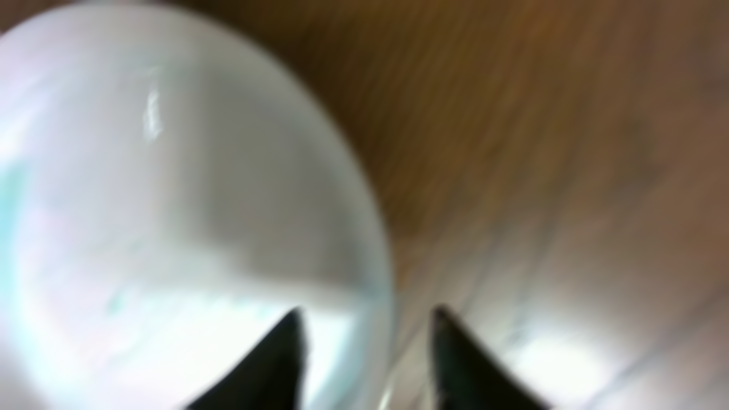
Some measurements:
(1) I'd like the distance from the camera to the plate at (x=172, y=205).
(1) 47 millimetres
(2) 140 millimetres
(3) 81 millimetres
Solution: 2
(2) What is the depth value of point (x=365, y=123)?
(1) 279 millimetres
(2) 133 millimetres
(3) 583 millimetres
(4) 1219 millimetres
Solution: 2
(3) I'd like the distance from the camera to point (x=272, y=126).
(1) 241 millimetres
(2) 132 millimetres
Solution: 2
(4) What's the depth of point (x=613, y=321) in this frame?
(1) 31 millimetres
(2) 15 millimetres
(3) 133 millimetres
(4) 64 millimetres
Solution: 3
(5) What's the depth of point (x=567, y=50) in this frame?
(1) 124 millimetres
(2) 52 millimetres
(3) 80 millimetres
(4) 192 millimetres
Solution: 1
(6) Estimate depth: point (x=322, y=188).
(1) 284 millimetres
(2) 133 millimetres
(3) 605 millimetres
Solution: 2
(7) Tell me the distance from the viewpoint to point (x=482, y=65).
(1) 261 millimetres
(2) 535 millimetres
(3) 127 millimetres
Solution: 3
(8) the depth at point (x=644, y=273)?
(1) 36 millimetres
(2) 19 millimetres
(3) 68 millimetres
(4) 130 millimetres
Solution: 4
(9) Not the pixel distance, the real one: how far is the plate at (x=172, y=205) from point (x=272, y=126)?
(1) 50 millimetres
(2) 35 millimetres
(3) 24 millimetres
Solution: 1
